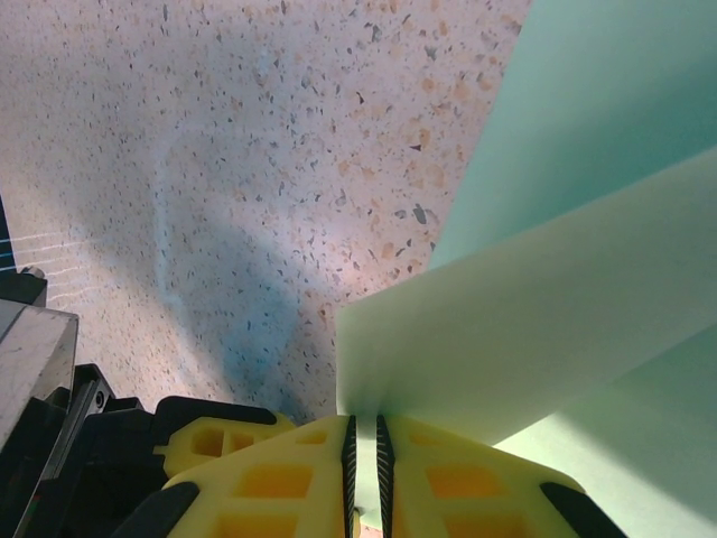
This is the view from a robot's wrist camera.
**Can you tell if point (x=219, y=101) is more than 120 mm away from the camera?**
Yes.

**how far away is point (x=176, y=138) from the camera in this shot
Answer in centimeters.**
18.3 cm.

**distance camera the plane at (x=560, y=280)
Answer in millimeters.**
74 mm.

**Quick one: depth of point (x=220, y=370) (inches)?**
8.1 in.

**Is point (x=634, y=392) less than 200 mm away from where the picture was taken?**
Yes.

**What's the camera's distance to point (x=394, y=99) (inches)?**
4.2 in.

